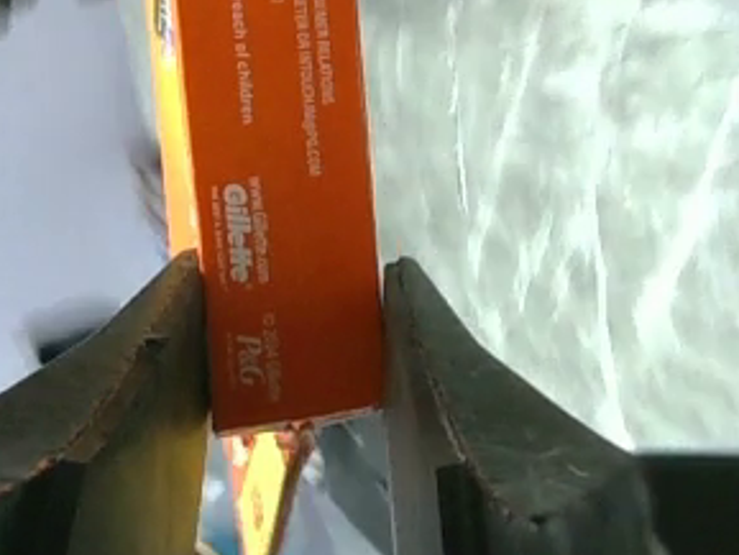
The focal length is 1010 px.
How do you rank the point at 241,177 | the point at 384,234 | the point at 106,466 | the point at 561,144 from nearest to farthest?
the point at 106,466, the point at 241,177, the point at 561,144, the point at 384,234

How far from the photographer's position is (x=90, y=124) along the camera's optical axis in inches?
33.45

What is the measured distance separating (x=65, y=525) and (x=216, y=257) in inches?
2.88

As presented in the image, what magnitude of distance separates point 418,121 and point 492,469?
0.34m

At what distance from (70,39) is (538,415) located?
79.4 centimetres

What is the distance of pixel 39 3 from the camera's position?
787 millimetres

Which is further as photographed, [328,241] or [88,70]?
[88,70]

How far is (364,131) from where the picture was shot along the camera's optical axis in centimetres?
13.6

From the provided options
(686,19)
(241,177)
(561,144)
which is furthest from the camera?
(561,144)

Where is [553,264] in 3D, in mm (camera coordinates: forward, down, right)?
(353, -5, 63)

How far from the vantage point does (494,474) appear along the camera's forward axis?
7.4cm

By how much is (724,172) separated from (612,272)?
6.7 centimetres

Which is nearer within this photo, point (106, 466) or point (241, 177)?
point (106, 466)

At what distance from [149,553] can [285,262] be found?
0.05 meters

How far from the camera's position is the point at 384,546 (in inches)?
23.61

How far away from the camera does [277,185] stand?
136 millimetres

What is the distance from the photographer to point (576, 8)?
294mm

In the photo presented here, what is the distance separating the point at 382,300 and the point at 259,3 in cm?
4.3

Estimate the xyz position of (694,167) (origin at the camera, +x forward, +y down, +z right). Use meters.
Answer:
(0.274, -0.030, 0.088)

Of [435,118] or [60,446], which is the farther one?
[435,118]

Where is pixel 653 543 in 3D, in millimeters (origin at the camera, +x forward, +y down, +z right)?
(33, 8, 9)

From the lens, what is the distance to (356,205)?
13.8 centimetres

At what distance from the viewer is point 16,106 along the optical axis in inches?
31.99
